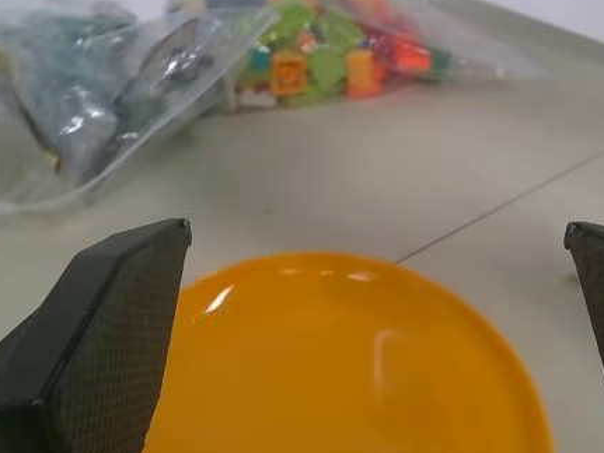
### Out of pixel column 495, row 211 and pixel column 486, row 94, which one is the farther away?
pixel column 486, row 94

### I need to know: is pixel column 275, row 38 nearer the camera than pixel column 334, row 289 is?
nope

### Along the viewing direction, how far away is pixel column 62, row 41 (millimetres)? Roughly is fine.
roughly 419 mm

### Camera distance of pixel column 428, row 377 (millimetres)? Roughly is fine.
roughly 272 mm

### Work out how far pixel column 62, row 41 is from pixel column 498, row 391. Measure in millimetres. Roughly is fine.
roughly 384 mm

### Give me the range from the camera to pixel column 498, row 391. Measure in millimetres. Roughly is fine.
roughly 253 mm

